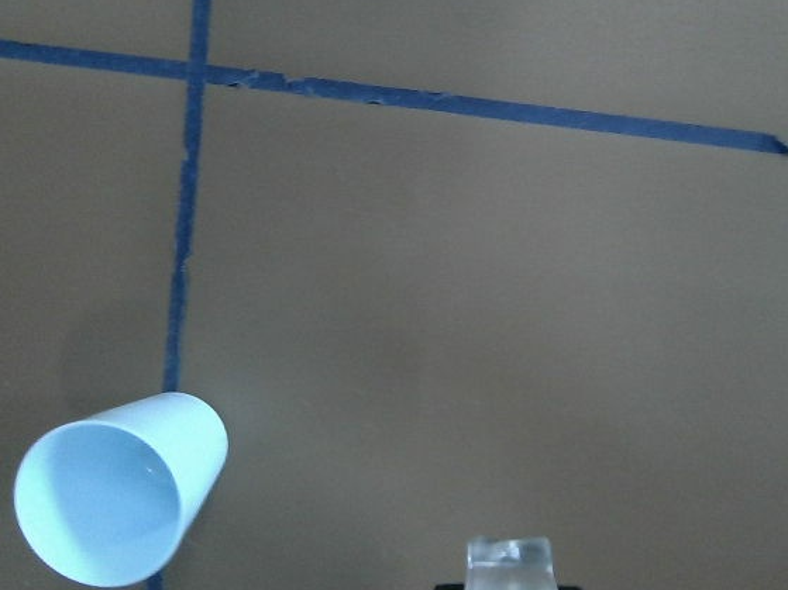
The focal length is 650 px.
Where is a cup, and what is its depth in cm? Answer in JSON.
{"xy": [114, 486], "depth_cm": 34.5}
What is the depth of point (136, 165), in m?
0.355
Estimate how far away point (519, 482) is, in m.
0.365
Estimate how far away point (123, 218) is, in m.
0.358
